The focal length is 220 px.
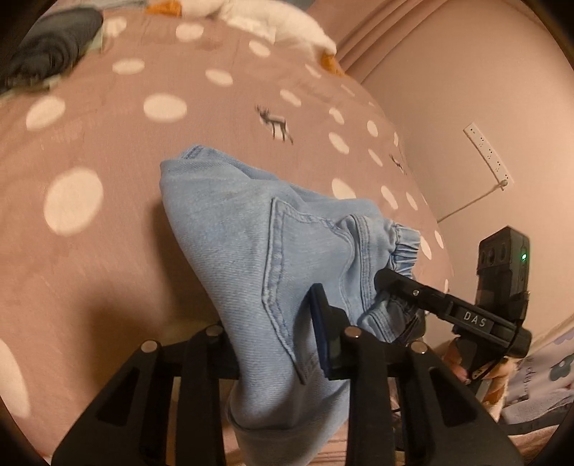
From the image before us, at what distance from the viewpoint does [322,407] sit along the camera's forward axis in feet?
0.306

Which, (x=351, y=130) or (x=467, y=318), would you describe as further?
(x=351, y=130)

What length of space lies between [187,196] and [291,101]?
487 millimetres

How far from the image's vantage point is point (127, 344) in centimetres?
11.0

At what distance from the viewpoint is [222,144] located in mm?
269

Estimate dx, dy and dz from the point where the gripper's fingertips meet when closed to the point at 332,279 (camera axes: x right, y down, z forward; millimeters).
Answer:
(30, -5, 11)

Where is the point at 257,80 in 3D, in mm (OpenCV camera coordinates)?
(-73, -378, 441)

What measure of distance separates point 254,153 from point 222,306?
0.252 metres

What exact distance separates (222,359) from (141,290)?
0.107 m

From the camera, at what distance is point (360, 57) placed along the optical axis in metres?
1.186

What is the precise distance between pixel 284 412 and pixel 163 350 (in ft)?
0.217

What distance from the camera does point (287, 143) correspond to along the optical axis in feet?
1.192

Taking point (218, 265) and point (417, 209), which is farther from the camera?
point (417, 209)

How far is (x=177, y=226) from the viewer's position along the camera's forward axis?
11.1 cm

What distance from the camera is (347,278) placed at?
0.158 m

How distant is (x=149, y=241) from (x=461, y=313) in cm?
25.1

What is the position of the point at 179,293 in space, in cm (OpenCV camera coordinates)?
(-8.5, 4.7, 15.5)

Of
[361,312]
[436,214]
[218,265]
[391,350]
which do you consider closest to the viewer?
[391,350]

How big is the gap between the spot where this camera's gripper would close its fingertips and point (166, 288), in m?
0.096

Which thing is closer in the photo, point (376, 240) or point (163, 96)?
point (376, 240)

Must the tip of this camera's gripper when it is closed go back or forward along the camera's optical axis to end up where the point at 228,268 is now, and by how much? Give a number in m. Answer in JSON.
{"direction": "back", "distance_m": 0.028}

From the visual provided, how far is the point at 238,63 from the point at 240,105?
19.3 centimetres

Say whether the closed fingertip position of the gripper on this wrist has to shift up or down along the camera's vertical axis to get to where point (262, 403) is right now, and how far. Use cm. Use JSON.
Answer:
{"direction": "down", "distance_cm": 4.3}

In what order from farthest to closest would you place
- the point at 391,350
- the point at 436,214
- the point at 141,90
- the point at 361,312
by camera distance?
the point at 436,214 > the point at 141,90 > the point at 361,312 > the point at 391,350

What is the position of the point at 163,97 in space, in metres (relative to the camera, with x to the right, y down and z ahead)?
(-0.189, -0.208, 0.248)

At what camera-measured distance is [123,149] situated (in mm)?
179

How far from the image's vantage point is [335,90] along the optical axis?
62.2 cm
